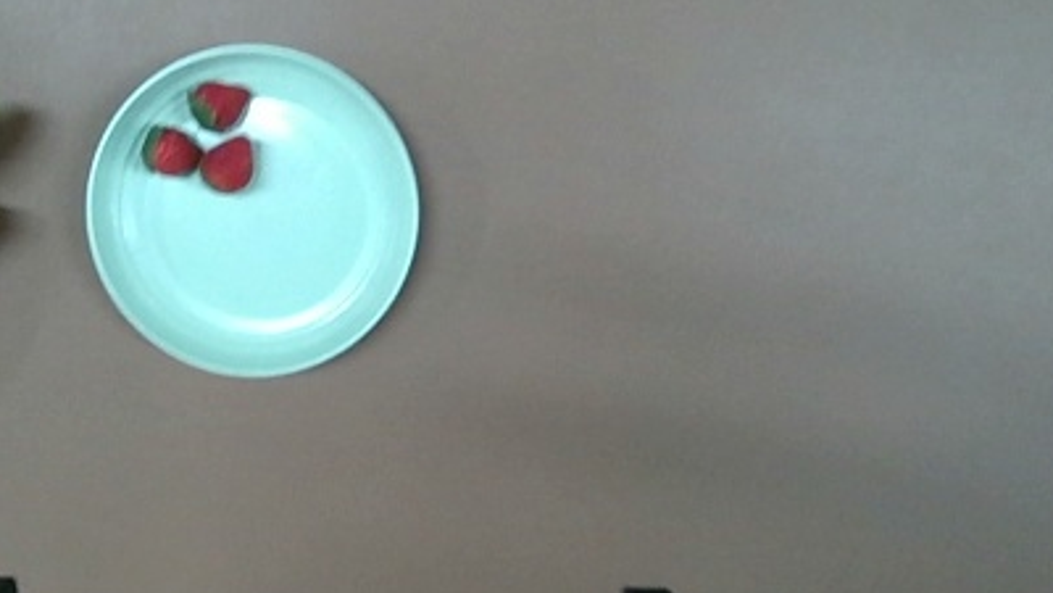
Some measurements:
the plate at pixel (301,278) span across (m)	0.199
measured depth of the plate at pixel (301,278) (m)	0.634
